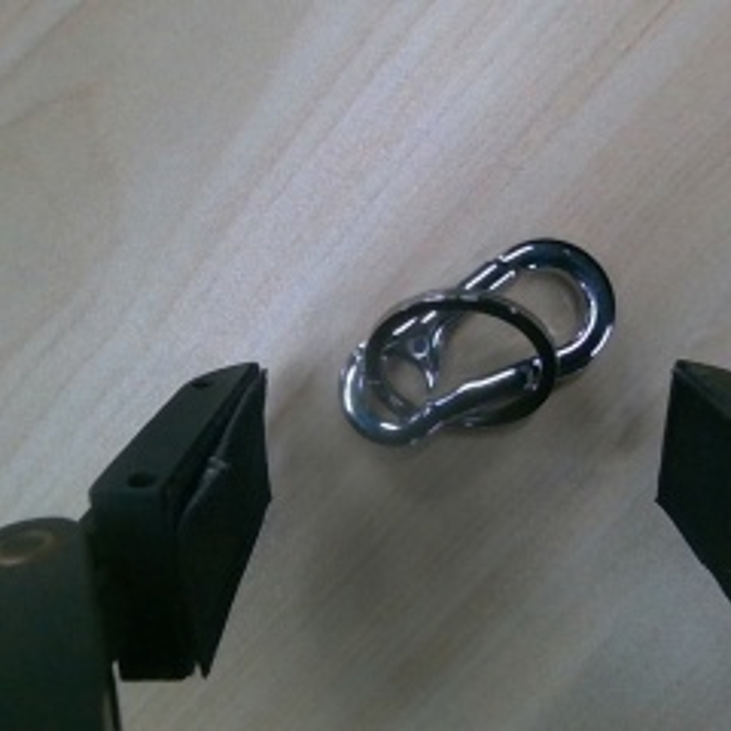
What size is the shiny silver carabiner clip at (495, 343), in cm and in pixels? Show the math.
Physical span ≈ 4.9 cm
Opposite edges: (349, 416), (611, 286)
Apparent span = sqrt((611 - 349)^2 + (416 - 286)^2) = 292 px
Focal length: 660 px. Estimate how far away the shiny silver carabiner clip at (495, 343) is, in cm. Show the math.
Distance from the camera = focal length * physical span / apparent span = 660 * 4.9 / 292 = 11.1 cm
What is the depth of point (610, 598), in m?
0.118
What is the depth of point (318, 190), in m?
0.114
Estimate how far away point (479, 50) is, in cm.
11.3
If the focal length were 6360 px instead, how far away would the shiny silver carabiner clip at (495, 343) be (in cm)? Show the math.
Distance from the camera = focal length * physical span / apparent span = 6360 * 4.9 / 292 = 106.7 cm
